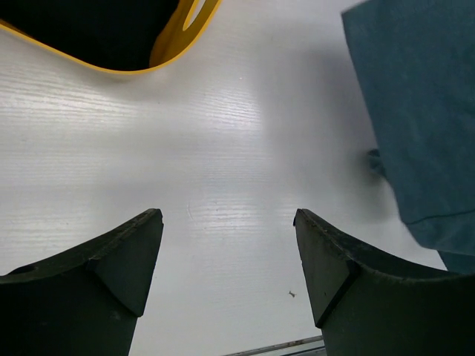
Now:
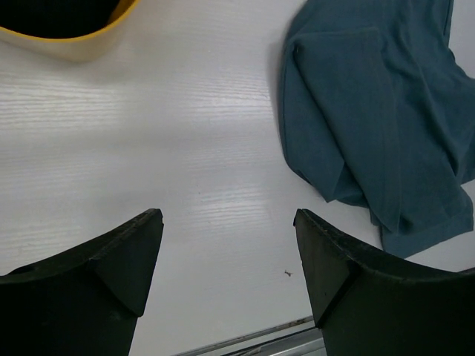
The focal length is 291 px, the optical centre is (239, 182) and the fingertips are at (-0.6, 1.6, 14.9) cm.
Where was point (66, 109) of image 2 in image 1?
[103, 121]
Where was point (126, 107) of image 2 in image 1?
[157, 124]
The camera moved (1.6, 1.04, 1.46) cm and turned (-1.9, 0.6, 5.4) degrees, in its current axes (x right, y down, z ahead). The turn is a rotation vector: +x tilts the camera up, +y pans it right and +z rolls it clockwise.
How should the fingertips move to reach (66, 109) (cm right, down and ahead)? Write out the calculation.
Same point in image 1: (103, 121)
Lens distortion: small
Without the rotation = (103, 121) rotated by (1.9, -0.6, -5.4) degrees = (93, 124)
Disparity in x = 93 - 66 = 27 px
Pixels from centre = 93 - 239 = -146 px
Depth = (focal length × move right - pixels from centre × move ahead) / disparity = (291 × 1.6 - (-146) × 1.46) / 27 = (465.6 - (-213.16)) / 27 = 678.76 / 27 = 25.1 cm
Right of the camera ≈ -15.1 cm
Down from the camera ≈ -6.4 cm
From the fingertips = (right, down, depth) - fingertips = (-15.1, -6.4, 25.1) - (-0.6, 1.6, 14.9) = (-14.5, -8.0, 10.2) cm
Between the fingers? no
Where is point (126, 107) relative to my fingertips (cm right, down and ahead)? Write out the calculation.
Same point in image 1: (157, 124)
Lens distortion: small
Without the rotation = (157, 124) rotated by (1.9, -0.6, -5.4) degrees = (148, 122)
Disparity in x = 148 - 126 = 22 px
Pixels from centre = 148 - 239 = -91 px
Depth = (focal length × move right - pixels from centre × move ahead) / disparity = (291 × 1.6 - (-91) × 1.46) / 22 = (465.6 - (-132.86)) / 22 = 598.46 / 22 = 27.2 cm
Right of the camera = (x - centre x) × depth / focal length = (126 - 239) × 27.2 / 291 = -10.6 cm
Down from the camera = (y - centre y) × depth / focal length = (107 - 182) × 27.2 / 291 = -7.0 cm
From the fingertips = (right, down, depth) - fingertips = (-10.6, -7.0, 27.2) - (-0.6, 1.6, 14.9) = (-10.0, -8.6, 12.3) cm
Between the fingers? no
